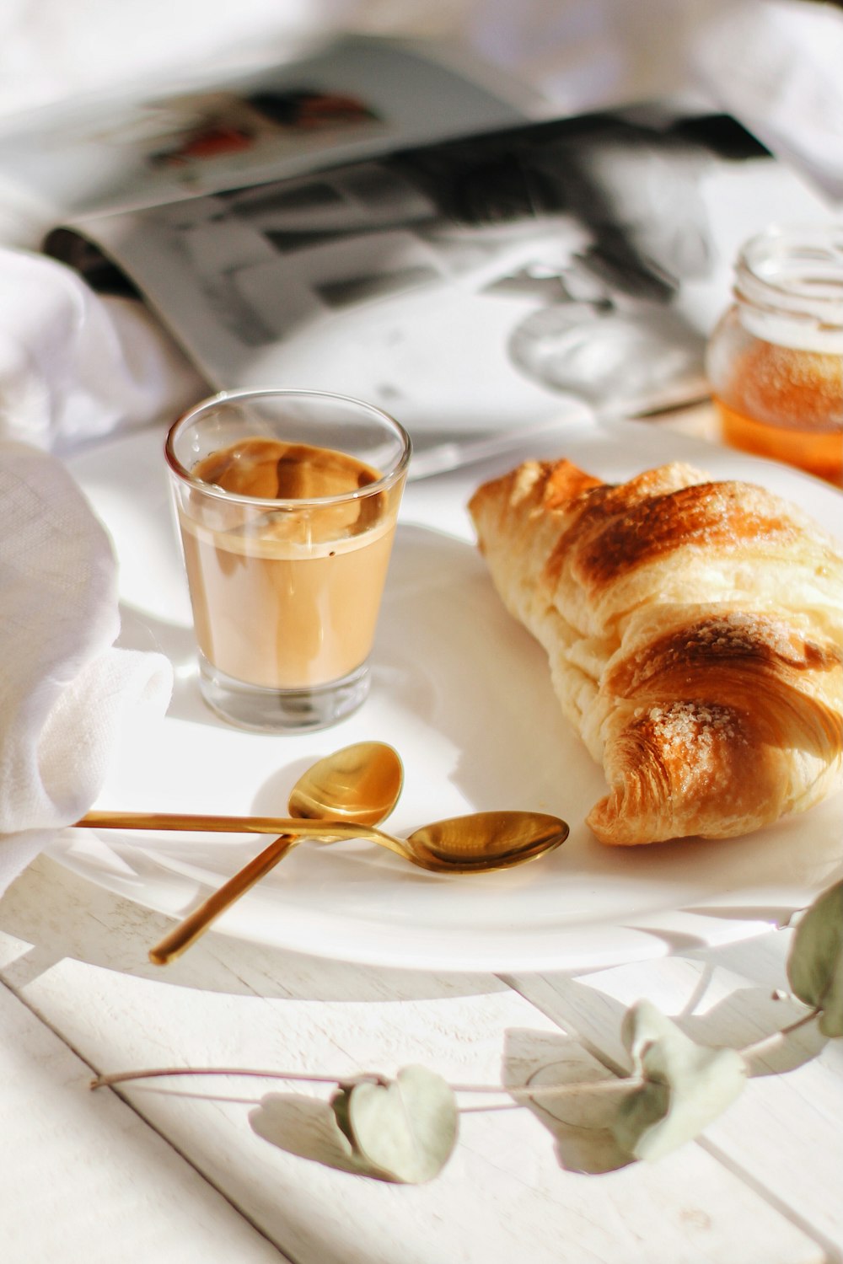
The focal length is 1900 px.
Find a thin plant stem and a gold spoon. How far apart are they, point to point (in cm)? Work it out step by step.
Thin plant stem: at (348, 1079), depth ≈ 41.4 cm
Gold spoon: at (421, 846), depth ≈ 44.8 cm
Difference in the image plane ≈ 4.9 cm
Depth difference = 44.8 - 41.4 = 3.4 cm
Straight-line distance = √(difference in the image plane² + depth difference²) = √(4.9² + 3.4²) = 6.0 cm
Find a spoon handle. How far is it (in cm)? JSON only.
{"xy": [227, 826], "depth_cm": 43.3}
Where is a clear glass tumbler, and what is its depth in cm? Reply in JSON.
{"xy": [287, 548], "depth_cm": 48.5}
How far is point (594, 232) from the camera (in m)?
0.733
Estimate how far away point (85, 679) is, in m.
0.454
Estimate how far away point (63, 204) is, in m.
0.717
